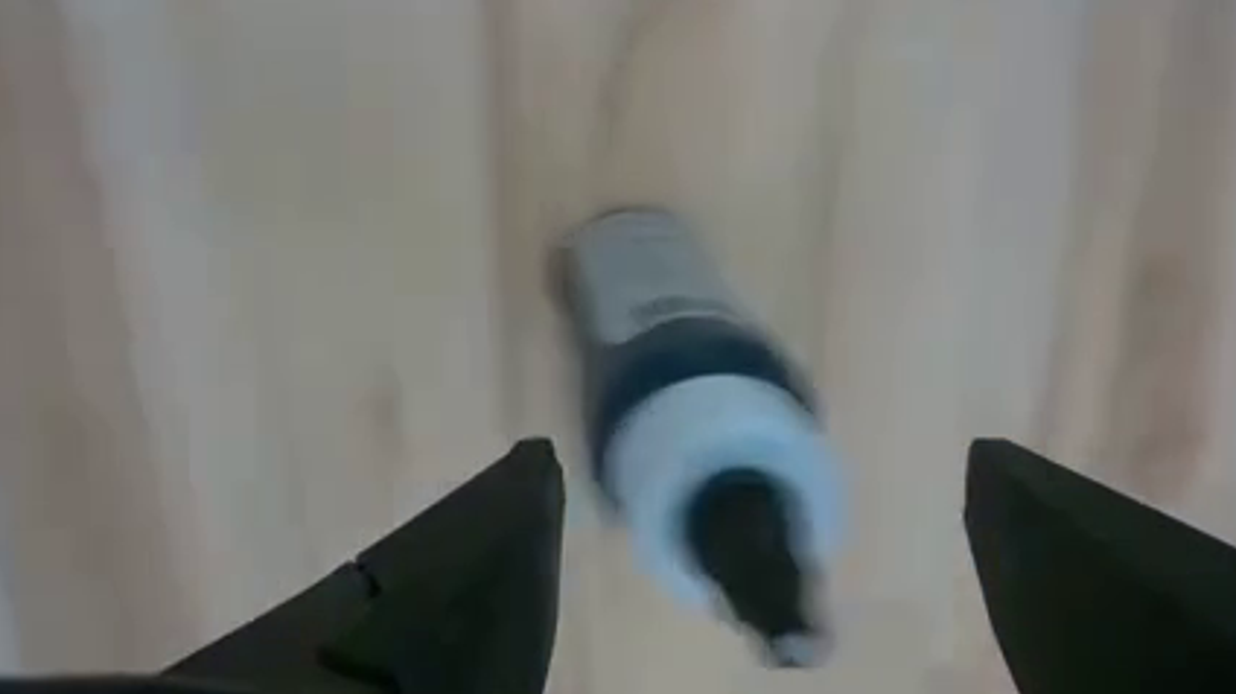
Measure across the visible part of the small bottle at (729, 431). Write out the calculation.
Actual size ≈ 2.9 cm
Edge pixels: (598, 475), (811, 404)
Size in pixels = √((811 − 598)² + (475 − 404)²) = 225 px
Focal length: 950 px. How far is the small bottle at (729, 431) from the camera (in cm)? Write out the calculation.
Depth = focal length × actual size ÷ size in pixels = 950 × 2.9 ÷ 225 = 12.2 cm
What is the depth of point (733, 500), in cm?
11.1
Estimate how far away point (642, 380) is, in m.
0.123
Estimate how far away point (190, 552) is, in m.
0.206
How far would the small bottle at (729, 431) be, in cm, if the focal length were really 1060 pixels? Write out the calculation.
Depth = focal length × actual size ÷ size in pixels = 1060 × 2.9 ÷ 225 = 13.7 cm
